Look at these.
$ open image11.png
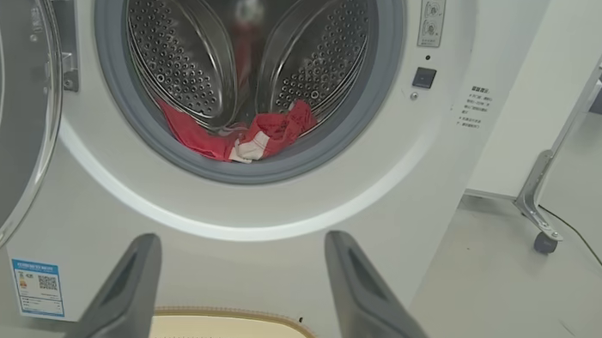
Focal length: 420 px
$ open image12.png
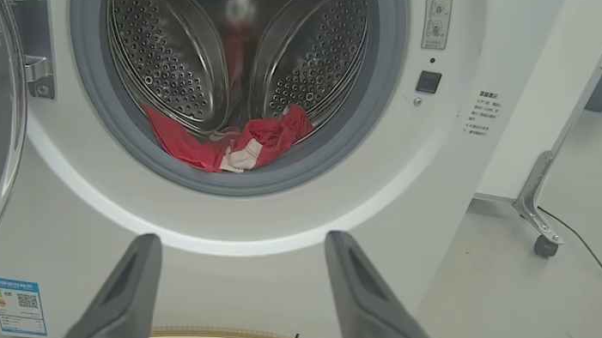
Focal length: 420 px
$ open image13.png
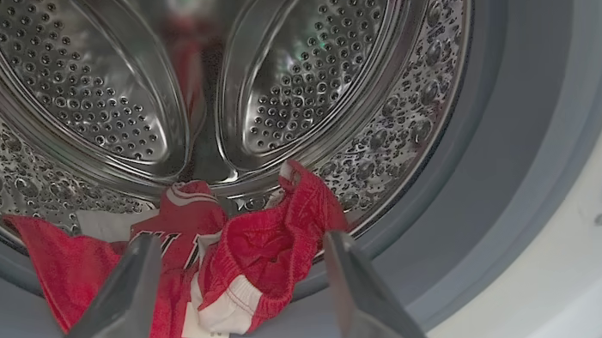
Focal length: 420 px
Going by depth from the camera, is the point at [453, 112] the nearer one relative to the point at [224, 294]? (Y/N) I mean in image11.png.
Y
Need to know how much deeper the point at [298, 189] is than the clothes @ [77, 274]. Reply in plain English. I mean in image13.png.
The gap is 7.1 cm.
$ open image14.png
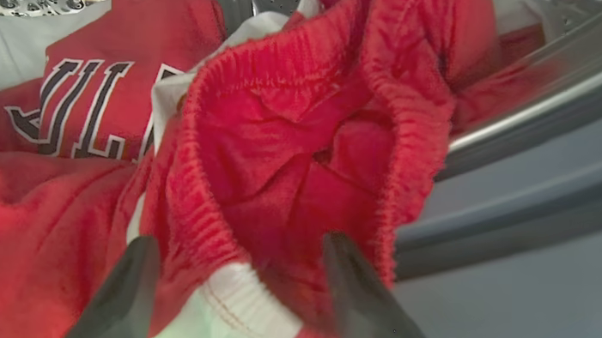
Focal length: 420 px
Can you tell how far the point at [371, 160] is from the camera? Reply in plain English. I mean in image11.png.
Approximately 52.5 cm.
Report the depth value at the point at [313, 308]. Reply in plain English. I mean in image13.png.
Maybe 26.1 cm.
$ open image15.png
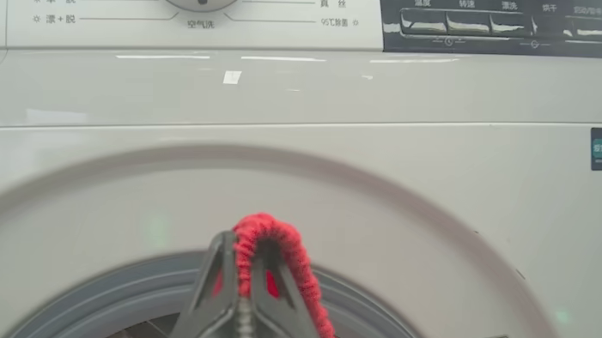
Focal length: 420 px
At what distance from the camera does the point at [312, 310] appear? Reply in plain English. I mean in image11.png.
Depth: 60.6 cm.
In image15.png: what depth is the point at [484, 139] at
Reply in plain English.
Its depth is about 24.6 cm.
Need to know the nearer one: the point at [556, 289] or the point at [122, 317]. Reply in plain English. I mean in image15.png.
Pretty sure it's the point at [122, 317].
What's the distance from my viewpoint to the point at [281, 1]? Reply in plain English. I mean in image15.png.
21.5 cm or so.
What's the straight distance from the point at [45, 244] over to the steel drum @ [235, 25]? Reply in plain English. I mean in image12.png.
They're about 45.0 cm apart.
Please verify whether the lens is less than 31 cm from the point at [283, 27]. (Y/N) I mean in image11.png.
N
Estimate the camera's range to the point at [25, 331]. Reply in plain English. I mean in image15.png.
The depth is 19.7 cm.
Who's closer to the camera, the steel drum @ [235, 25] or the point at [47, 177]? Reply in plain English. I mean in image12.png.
The point at [47, 177], I think.
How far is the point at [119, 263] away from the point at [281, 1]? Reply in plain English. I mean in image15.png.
Estimated: 16.0 cm.
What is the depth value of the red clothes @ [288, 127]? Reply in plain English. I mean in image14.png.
Estimated at 11.7 cm.
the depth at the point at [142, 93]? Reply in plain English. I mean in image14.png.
Approximately 16.6 cm.
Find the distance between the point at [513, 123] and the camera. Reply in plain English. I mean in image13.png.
About 18.4 cm from the camera.
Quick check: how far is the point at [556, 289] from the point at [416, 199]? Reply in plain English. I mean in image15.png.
approx 10.1 cm
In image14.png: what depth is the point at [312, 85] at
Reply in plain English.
11.8 cm from the camera.
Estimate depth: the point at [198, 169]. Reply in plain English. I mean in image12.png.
It's roughly 46.1 cm from the lens.
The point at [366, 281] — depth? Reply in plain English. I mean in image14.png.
Approximately 8.5 cm.
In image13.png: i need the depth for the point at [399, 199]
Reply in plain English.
Roughly 26.0 cm from the viewpoint.
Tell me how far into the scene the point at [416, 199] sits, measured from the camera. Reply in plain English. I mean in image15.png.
24.1 cm or so.
